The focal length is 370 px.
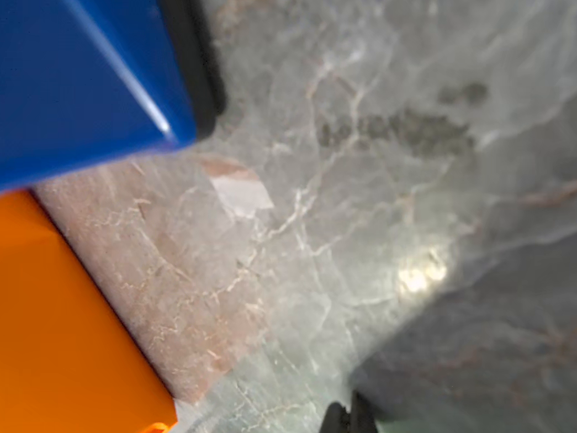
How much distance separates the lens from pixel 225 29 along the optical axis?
66 mm

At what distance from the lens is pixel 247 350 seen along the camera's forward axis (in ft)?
0.423

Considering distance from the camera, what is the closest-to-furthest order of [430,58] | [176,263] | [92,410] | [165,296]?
1. [430,58]
2. [176,263]
3. [165,296]
4. [92,410]

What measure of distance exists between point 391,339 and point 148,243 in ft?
0.332

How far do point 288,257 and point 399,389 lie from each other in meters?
0.036

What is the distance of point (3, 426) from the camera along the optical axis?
0.652 feet

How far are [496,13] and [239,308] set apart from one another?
0.099m

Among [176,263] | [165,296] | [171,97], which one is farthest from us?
[165,296]

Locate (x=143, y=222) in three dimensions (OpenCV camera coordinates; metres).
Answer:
(-0.048, 0.002, 0.138)

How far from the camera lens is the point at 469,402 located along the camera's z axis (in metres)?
0.066

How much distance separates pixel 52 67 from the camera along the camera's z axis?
5.6 cm

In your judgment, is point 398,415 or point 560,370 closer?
point 560,370

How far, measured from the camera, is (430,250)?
5.6 cm

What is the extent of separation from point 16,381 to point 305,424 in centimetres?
15.6

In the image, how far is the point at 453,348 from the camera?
62mm

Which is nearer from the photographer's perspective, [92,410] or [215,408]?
[215,408]

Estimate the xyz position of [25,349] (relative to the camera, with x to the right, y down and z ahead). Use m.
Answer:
(-0.126, 0.061, 0.207)

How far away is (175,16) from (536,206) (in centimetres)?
6.1

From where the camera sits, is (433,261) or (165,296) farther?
(165,296)

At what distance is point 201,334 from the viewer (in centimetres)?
15.4

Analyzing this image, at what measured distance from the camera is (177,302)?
155 mm

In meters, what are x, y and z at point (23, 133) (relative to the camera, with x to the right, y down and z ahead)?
(-0.035, -0.010, 0.056)

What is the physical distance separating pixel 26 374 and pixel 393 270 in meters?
0.211
